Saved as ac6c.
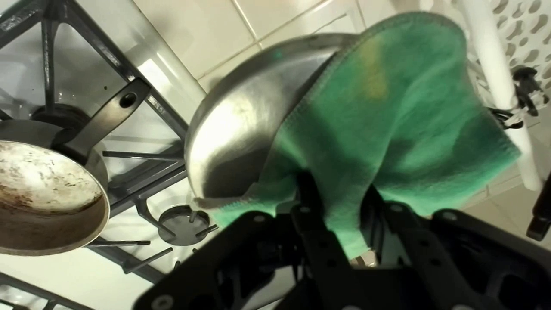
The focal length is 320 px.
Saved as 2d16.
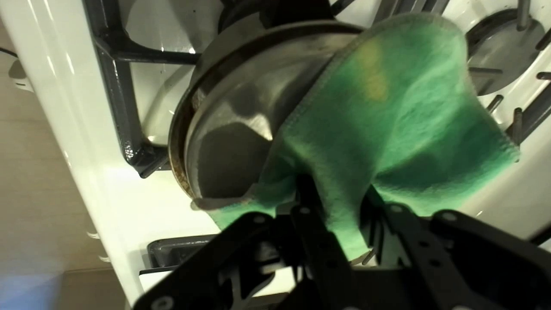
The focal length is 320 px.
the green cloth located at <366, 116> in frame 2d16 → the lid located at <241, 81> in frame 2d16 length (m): 0.054
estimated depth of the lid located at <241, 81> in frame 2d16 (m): 0.135
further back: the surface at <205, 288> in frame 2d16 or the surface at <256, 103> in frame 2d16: surface at <256, 103> in frame 2d16
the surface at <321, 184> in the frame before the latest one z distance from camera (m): 0.142
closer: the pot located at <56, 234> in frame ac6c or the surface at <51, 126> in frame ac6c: surface at <51, 126> in frame ac6c
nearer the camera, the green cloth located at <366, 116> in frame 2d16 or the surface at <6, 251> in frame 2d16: green cloth located at <366, 116> in frame 2d16
